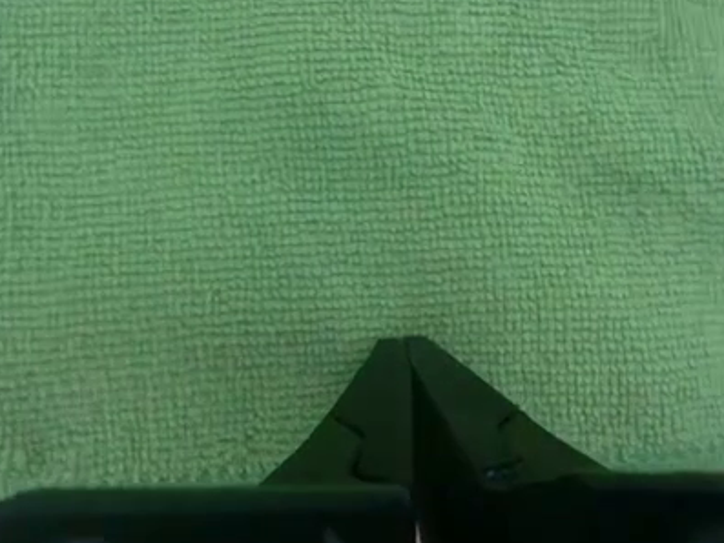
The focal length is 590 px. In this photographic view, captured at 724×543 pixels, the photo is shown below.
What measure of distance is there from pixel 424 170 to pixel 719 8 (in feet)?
0.24

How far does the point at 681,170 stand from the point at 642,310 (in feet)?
0.10

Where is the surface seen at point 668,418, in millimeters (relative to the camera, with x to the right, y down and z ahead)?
(57, 27, 112)

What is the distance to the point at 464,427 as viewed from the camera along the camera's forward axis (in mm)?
72

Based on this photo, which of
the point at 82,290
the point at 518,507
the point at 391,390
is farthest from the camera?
the point at 82,290

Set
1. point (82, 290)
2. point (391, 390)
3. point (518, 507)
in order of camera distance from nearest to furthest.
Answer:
1. point (518, 507)
2. point (391, 390)
3. point (82, 290)

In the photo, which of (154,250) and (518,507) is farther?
(154,250)

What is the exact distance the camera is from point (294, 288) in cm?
10.8

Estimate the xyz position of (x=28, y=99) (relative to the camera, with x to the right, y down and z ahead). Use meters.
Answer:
(-0.062, -0.032, 0.106)

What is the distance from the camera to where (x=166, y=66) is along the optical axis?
0.11m

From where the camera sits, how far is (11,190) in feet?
0.34

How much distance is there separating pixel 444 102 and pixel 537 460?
0.07m

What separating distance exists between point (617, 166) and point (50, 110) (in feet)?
0.35

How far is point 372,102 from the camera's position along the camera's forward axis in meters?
0.11

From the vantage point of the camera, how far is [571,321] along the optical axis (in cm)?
11.2

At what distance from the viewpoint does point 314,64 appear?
11.2 cm

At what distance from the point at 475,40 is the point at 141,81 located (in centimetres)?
6.4

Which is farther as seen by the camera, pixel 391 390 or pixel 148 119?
pixel 148 119

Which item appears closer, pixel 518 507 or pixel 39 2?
pixel 518 507

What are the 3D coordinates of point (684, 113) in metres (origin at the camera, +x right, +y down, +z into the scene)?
(0.064, -0.031, 0.119)

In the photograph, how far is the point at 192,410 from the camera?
0.10 metres

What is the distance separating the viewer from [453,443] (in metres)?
0.07

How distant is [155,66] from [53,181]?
0.093 feet
